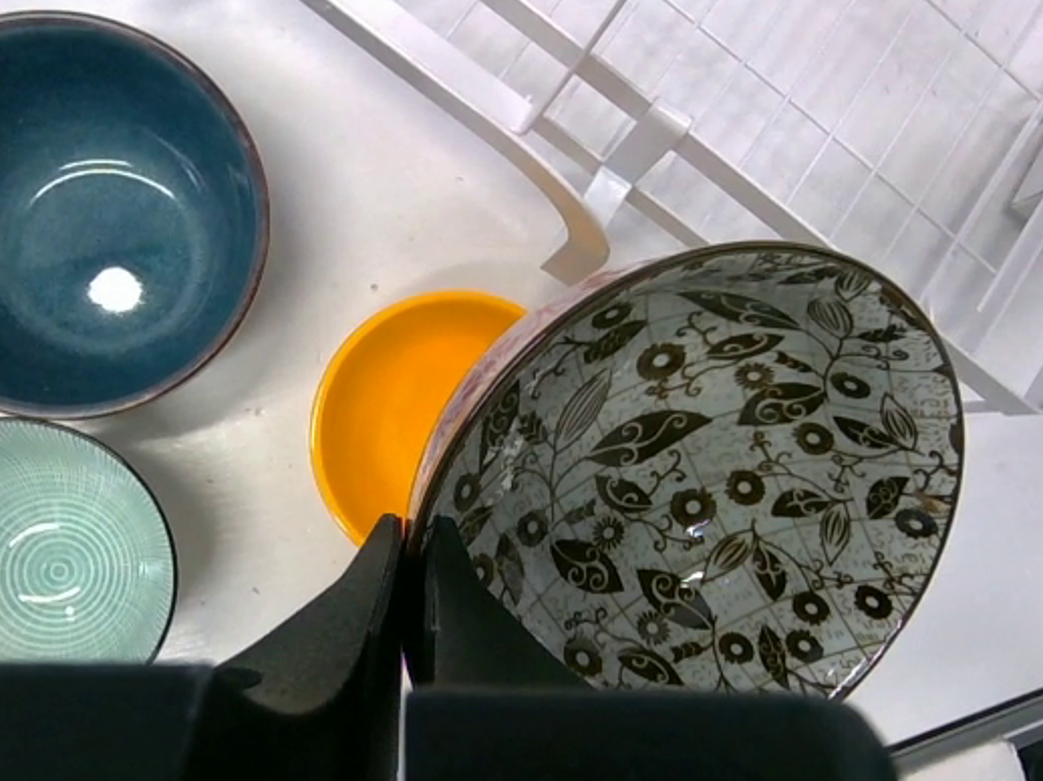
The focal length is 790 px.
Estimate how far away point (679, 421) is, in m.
0.186
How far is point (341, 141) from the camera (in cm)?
35.2
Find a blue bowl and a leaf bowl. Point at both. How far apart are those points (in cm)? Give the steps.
Blue bowl: pixel (55, 212), depth ≈ 32.1 cm
Leaf bowl: pixel (717, 474), depth ≈ 19.0 cm
Gap in the image plane ≈ 24.8 cm
Depth gap = 32.1 − 19.0 = 13.1 cm
Total distance = √(gap in the image plane² + depth gap²) = √(24.8² + 13.1²) = 28.0 cm
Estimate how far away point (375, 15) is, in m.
0.294
